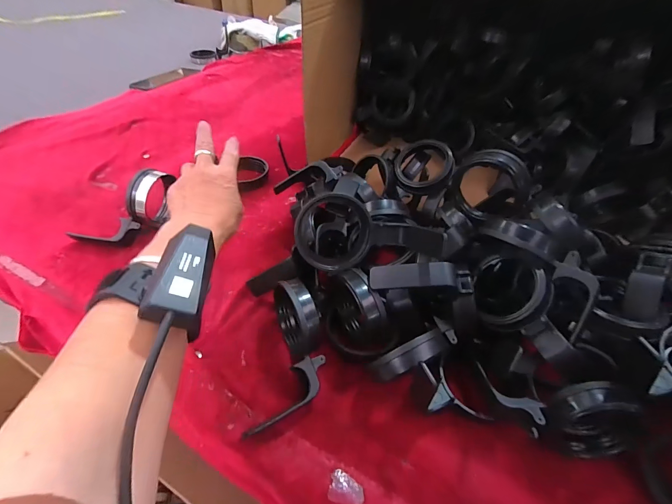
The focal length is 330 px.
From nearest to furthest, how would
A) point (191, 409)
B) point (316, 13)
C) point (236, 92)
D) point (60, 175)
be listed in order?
1. point (191, 409)
2. point (316, 13)
3. point (60, 175)
4. point (236, 92)

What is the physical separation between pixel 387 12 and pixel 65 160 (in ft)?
1.838

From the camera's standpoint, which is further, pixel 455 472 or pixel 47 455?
pixel 455 472

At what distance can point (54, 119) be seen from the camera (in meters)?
0.615

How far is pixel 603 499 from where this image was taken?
0.809 feet

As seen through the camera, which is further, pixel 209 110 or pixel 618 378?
pixel 209 110

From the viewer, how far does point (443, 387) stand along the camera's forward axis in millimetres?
287

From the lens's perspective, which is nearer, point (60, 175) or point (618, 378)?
point (618, 378)

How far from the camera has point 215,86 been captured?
78.9 cm

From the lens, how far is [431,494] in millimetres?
248

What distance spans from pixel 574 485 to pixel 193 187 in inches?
16.11

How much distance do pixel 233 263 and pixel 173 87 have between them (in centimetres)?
58.5

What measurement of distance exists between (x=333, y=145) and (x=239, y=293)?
0.322m

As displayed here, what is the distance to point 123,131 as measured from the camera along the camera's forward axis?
0.610 m

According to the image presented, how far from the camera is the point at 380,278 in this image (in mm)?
284

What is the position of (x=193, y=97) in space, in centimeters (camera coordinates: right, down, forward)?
(-31.4, -33.8, 73.0)

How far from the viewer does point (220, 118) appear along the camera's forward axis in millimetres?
673

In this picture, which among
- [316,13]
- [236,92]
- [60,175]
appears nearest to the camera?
[316,13]

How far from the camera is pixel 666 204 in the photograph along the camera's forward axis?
1.361 ft

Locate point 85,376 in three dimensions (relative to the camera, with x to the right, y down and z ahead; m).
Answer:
(-0.128, 0.063, 0.169)

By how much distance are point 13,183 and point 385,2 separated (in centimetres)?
61.1

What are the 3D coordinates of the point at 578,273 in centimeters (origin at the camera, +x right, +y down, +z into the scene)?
(19.4, 1.8, 26.6)

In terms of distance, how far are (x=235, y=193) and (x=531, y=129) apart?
1.457 ft
